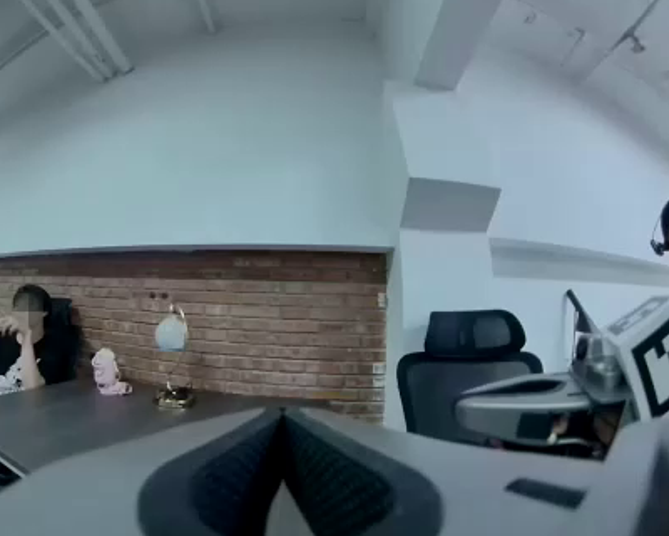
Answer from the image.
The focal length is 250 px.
1. What is the distance between the camera and pixel (467, 96)?
~1041mm.
2. Tell me the distance from the camera to pixel (291, 283).
~1123mm.
3. Pixel (223, 156) further away than pixel (323, 72)? Reply YES or NO.
NO.
4. Can you estimate how far pixel (291, 283) is from pixel (219, 272)?
~348mm.
5. I'd like the distance from the camera to pixel (425, 258).
~1004mm.
